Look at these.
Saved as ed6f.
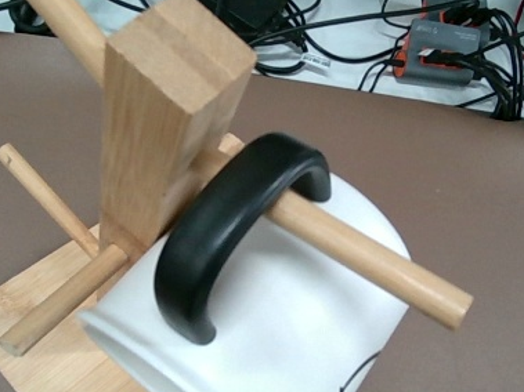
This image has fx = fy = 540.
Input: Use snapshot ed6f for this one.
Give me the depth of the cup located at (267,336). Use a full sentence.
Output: Relative to the camera, the cup located at (267,336) sits at a depth of 15.2 cm.
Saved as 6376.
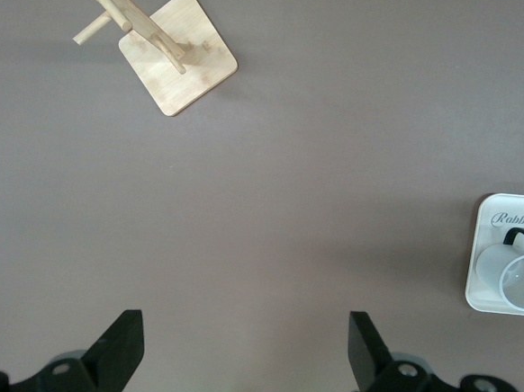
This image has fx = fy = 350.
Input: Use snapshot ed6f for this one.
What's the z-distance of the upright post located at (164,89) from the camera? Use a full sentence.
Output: The camera's distance to the upright post located at (164,89) comes out to 11.8 cm.
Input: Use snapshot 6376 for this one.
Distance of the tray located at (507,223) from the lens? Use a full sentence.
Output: The tray located at (507,223) has a depth from the camera of 61.5 cm.
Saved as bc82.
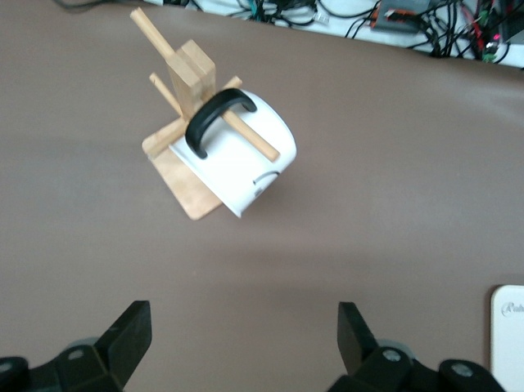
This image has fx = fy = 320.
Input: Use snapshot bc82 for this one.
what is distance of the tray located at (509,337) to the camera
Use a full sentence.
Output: The photo places the tray located at (509,337) at a depth of 60.6 cm.
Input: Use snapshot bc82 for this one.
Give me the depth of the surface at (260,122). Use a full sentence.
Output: Looking through the camera, the surface at (260,122) is about 27.3 cm away.
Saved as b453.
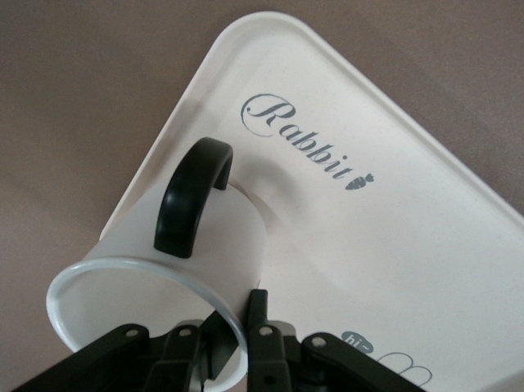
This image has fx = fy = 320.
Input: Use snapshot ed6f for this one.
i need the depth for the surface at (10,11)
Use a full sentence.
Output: The distance between the lens and the surface at (10,11) is 50.5 cm.
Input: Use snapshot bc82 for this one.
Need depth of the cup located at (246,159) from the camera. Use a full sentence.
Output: The depth of the cup located at (246,159) is 27.0 cm.
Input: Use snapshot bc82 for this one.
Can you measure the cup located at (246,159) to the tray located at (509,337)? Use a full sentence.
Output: Measured in 3D, the distance from the cup located at (246,159) to the tray located at (509,337) is 66.3 cm.
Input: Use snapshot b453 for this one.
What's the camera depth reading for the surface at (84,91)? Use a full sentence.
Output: From where the picture was taken, the surface at (84,91) is about 19.9 cm away.
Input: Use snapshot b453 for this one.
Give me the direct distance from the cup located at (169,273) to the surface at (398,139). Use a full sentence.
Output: The direct distance between the cup located at (169,273) and the surface at (398,139) works out to 13.9 cm.
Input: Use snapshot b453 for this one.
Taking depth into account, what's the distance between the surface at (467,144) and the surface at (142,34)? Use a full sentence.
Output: The straight-line distance between the surface at (467,144) and the surface at (142,34) is 19.2 cm.
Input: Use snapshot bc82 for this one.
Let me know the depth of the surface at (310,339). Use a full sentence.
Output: From the lens, the surface at (310,339) is about 55.7 cm away.
